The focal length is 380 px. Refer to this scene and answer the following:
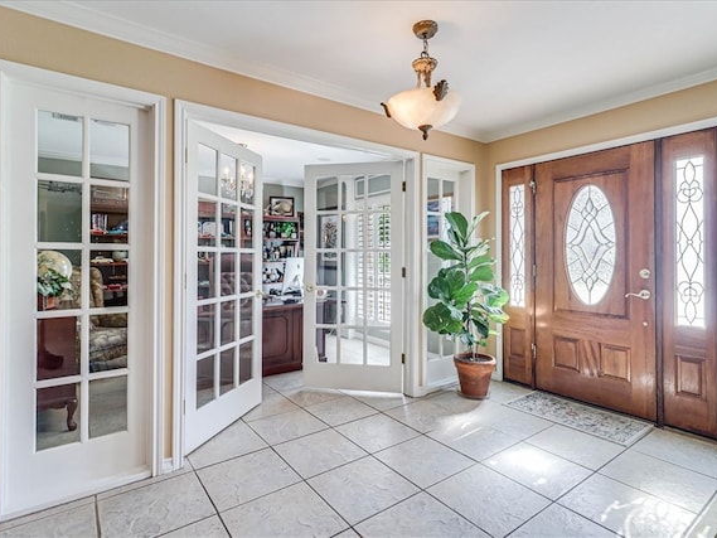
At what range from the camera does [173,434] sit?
2.26 meters

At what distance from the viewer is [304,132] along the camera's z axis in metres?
2.74

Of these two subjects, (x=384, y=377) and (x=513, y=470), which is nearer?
(x=513, y=470)

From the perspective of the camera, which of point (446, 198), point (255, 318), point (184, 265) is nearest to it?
point (184, 265)

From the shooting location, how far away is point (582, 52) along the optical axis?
2.29 m

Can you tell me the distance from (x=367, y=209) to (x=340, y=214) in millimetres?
241

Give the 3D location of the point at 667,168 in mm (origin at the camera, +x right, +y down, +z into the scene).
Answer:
(2212, -721, 2668)

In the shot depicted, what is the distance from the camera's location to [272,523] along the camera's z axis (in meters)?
1.76

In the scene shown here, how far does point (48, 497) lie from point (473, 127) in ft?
13.1

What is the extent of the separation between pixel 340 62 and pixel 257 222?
134 cm

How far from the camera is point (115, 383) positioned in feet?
7.07

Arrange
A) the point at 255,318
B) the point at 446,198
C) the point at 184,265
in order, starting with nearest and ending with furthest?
the point at 184,265
the point at 255,318
the point at 446,198

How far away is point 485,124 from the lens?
3.55 metres

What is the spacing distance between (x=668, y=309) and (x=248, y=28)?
3.29 m

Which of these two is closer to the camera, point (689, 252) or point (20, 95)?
point (20, 95)

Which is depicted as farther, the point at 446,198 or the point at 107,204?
the point at 446,198

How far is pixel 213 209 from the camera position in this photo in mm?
2593

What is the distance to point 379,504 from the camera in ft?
6.18

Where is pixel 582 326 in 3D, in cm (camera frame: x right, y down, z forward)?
(188, 49, 314)

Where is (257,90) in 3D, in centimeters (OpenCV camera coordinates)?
(-66, -118, 254)

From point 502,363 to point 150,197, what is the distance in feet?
11.0

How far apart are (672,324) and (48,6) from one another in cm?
415

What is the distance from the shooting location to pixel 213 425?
8.62 feet
